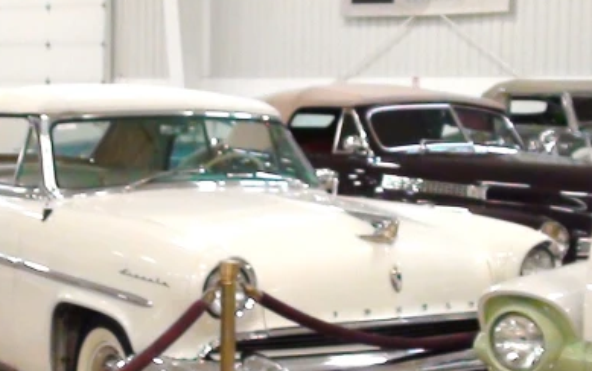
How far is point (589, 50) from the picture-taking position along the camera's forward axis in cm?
1325

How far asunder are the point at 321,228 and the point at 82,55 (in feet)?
42.0

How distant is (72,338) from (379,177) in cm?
341

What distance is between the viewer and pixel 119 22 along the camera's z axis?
16.6 metres

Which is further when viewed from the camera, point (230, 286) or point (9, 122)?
point (9, 122)

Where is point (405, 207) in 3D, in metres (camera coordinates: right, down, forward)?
(0.51, 0.10, 5.71)

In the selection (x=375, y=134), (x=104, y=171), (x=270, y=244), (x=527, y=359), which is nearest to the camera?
(x=527, y=359)

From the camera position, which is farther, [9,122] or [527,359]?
[9,122]

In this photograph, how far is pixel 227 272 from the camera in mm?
3913

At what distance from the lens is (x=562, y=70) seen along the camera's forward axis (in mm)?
13426

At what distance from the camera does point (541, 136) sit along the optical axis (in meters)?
9.33

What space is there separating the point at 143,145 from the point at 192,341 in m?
1.60

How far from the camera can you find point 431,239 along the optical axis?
16.1 feet

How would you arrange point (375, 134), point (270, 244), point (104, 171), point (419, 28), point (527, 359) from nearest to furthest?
point (527, 359), point (270, 244), point (104, 171), point (375, 134), point (419, 28)

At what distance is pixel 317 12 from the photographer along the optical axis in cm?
1499

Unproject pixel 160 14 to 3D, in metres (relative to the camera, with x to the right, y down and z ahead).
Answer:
(-1.82, -2.30, 16.21)

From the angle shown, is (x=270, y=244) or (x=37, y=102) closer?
(x=270, y=244)

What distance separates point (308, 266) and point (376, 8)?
10.4 metres

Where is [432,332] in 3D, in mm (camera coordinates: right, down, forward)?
(520, 560, 4683)

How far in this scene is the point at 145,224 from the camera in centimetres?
459

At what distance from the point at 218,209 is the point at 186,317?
3.55ft

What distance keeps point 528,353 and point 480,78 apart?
34.1 ft

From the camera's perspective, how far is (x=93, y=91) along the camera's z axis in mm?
5786
